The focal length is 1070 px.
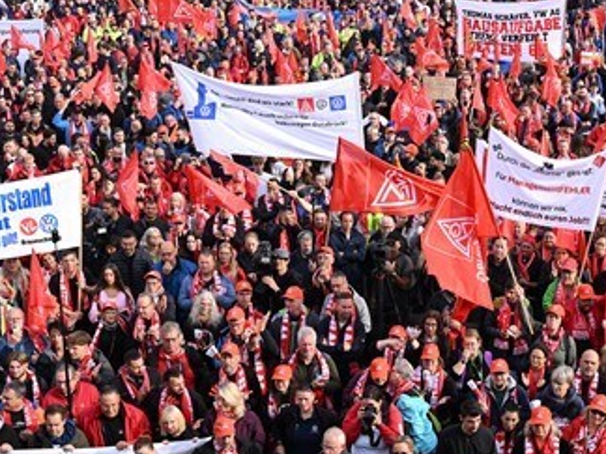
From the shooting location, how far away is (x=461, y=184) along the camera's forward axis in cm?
958

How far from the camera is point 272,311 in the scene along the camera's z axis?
35.2 feet

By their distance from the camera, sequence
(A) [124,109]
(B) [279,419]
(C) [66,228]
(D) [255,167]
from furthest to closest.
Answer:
(A) [124,109] > (D) [255,167] > (C) [66,228] > (B) [279,419]

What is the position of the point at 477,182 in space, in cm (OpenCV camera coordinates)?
(156, -40, 947)

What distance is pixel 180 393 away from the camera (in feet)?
27.4

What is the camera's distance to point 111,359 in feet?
32.1

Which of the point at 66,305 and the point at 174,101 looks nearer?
the point at 66,305

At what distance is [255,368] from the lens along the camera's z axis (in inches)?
357

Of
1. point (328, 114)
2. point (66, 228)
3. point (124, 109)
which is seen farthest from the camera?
point (124, 109)

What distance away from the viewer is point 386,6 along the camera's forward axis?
2894 cm

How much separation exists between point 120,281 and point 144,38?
1481cm

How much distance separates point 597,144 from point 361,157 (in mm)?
4849

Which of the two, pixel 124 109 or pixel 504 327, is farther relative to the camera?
pixel 124 109

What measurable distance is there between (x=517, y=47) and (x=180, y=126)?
6739 millimetres

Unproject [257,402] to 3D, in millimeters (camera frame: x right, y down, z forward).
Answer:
(-380, 1479, 9079)

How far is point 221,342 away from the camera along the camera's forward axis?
31.3ft

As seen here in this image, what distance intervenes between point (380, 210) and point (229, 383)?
3.25 metres

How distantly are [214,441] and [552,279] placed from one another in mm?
4183

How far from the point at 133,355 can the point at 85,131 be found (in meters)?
7.81

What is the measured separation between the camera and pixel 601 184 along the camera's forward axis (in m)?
9.93

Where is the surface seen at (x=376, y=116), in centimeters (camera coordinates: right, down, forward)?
(111, -164, 1598)

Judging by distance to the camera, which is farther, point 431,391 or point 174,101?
point 174,101

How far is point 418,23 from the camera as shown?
1058 inches
